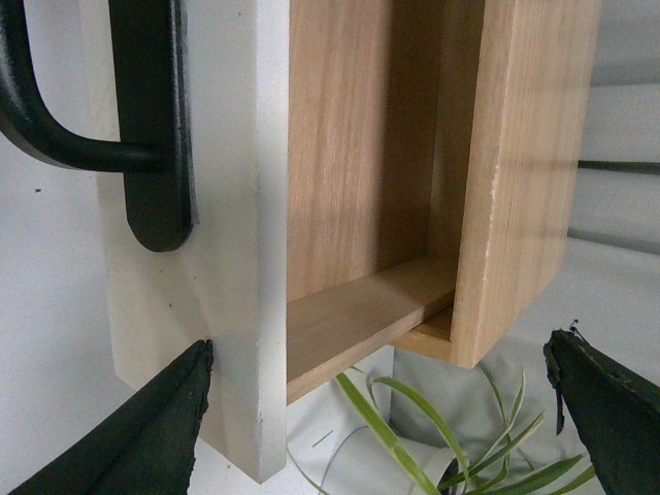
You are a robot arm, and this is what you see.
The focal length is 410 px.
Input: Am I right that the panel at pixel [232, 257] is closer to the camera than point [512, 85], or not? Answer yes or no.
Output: yes
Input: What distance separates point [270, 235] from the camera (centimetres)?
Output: 8.8
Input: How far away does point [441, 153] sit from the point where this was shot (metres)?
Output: 0.299
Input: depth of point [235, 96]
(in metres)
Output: 0.082
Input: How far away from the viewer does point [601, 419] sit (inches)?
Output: 3.3
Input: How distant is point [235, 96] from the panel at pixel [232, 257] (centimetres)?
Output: 3.4
